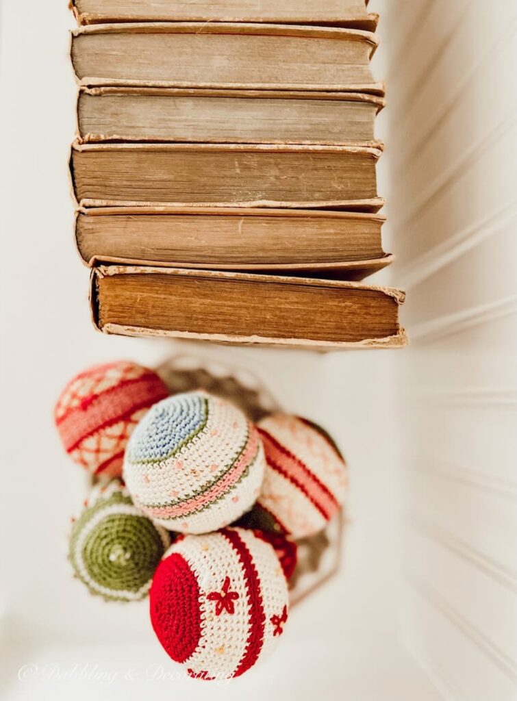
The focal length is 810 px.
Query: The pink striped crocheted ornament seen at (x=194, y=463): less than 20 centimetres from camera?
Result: No.
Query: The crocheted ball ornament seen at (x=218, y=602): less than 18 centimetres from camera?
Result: No.
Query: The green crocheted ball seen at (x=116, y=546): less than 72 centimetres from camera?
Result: Yes.
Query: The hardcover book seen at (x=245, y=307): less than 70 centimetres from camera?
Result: Yes.
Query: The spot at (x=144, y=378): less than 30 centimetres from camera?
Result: No.
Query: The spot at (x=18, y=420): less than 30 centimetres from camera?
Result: No.
